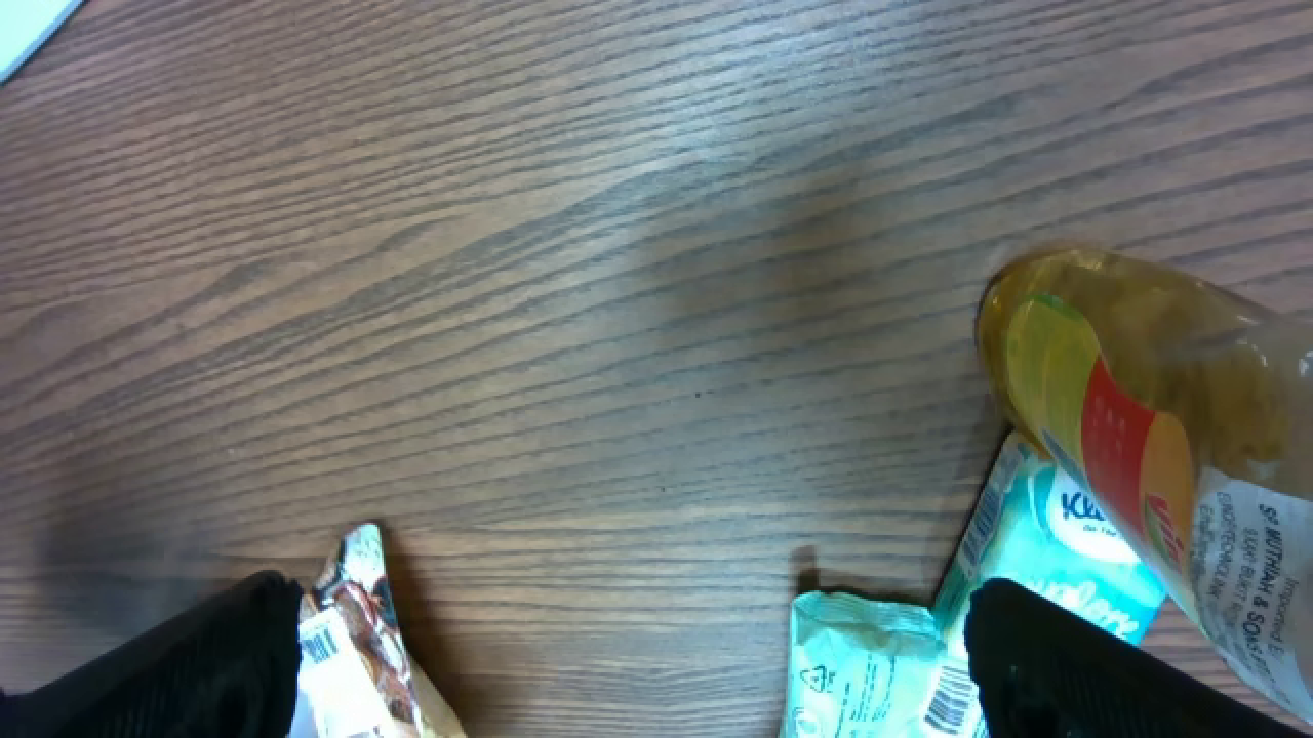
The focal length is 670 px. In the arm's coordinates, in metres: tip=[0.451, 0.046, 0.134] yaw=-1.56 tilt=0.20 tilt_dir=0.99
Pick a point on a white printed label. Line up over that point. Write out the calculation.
White printed label: at (1252, 560)
Where the gripper would land: (723, 343)
Offset right in the image: about 0.081 m
Offset up in the image: about 0.010 m (measured parallel to the ground, though from here the point appears below the landing spot)
Image right, in the arm's axes = (cos(yaw), sin(yaw)) = (cos(-1.56), sin(-1.56)) = (0.011, -1.000)
Image up, in the arm's axes = (-sin(yaw), cos(yaw)) = (1.000, 0.011)
Move = offset right * image right + offset up * image up = 0.081 * (0.011, -1.000) + 0.010 * (1.000, 0.011) = (0.011, -0.081) m
Target = tip + move = (0.451, 0.046) + (0.011, -0.081) = (0.462, -0.035) m
Distance to move = sqrt(0.011^2 + (-0.081)^2) = 0.082 m
Already lined up (within 0.02 m)? 0.082 >= 0.02, so no
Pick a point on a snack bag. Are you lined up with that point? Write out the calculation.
Snack bag: at (366, 689)
Where the gripper would land: (723, 343)
Offset right in the image: about -0.127 m
Offset up in the image: about -0.133 m
Image right, in the arm's axes = (cos(yaw), sin(yaw)) = (cos(-1.56), sin(-1.56)) = (0.011, -1.000)
Image up, in the arm's axes = (-sin(yaw), cos(yaw)) = (1.000, 0.011)
Move = offset right * image right + offset up * image up = -0.127 * (0.011, -1.000) + (-0.133) * (1.000, 0.011) = (-0.134, 0.126) m
Target = tip + move = (0.451, 0.046) + (-0.134, 0.126) = (0.317, 0.172) m
Distance to move = sqrt((-0.134)^2 + 0.126^2) = 0.184 m
Lined up (within 0.02 m)? 0.184 >= 0.02, so no
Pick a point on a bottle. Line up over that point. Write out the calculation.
Bottle: at (1151, 372)
Where the gripper would land: (723, 343)
Offset right in the image: about 0.085 m
Offset up in the image: about 0.024 m (measured parallel to the ground, though from here the point appears below the landing spot)
Image right, in the arm's axes = (cos(yaw), sin(yaw)) = (cos(-1.56), sin(-1.56)) = (0.011, -1.000)
Image up, in the arm's axes = (-sin(yaw), cos(yaw)) = (1.000, 0.011)
Move = offset right * image right + offset up * image up = 0.085 * (0.011, -1.000) + 0.024 * (1.000, 0.011) = (0.025, -0.085) m
Target = tip + move = (0.451, 0.046) + (0.025, -0.085) = (0.476, -0.039) m
Distance to move = sqrt(0.025^2 + (-0.085)^2) = 0.089 m
Already lined up (within 0.02 m)? 0.089 >= 0.02, so no
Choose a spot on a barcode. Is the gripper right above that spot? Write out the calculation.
Barcode: at (955, 693)
Where the gripper would land: (723, 343)
Offset right in the image: about 0.084 m
Offset up in the image: about -0.111 m
Image right, in the arm's axes = (cos(yaw), sin(yaw)) = (cos(-1.56), sin(-1.56)) = (0.011, -1.000)
Image up, in the arm's axes = (-sin(yaw), cos(yaw)) = (1.000, 0.011)
Move = offset right * image right + offset up * image up = 0.084 * (0.011, -1.000) + (-0.111) * (1.000, 0.011) = (-0.110, -0.085) m
Target = tip + move = (0.451, 0.046) + (-0.110, -0.085) = (0.341, -0.039) m
Distance to move = sqrt((-0.110)^2 + (-0.085)^2) = 0.139 m
Lined up (within 0.02 m)? 0.139 >= 0.02, so no
